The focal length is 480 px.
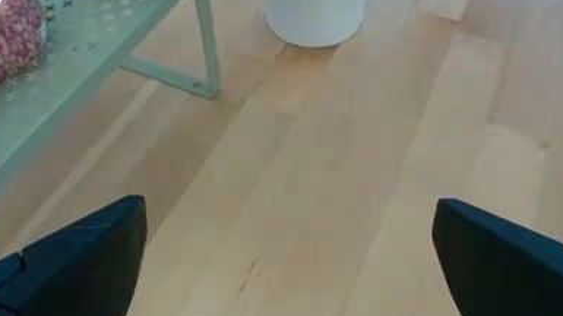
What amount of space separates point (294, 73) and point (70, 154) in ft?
0.678

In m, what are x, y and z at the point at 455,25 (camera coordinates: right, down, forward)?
(0.167, -0.128, 0.464)

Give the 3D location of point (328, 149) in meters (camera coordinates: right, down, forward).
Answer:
(0.037, -0.007, 0.383)

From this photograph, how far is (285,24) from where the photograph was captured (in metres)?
0.433

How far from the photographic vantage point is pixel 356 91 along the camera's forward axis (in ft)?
1.369

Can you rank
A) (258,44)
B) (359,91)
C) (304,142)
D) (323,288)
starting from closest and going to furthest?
(323,288)
(304,142)
(359,91)
(258,44)

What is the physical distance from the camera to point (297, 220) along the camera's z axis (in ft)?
1.142

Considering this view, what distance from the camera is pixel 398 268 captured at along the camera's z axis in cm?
32.8

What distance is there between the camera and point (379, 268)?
32.8cm

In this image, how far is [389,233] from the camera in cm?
34.2

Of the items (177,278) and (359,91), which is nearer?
(177,278)

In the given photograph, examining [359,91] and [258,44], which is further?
[258,44]

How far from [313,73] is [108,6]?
20.5 centimetres

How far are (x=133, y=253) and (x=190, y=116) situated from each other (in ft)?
1.036

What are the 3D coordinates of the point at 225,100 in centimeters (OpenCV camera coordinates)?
(-4.9, -5.1, 41.4)

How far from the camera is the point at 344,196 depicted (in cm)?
35.8

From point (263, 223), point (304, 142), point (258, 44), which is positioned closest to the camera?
point (263, 223)

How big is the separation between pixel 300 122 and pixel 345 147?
44 millimetres

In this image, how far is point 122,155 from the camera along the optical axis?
1.248 feet

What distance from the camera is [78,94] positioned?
239 mm

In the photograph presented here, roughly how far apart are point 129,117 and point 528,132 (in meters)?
0.330

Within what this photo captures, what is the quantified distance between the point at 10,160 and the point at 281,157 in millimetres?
209

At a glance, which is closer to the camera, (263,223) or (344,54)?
(263,223)
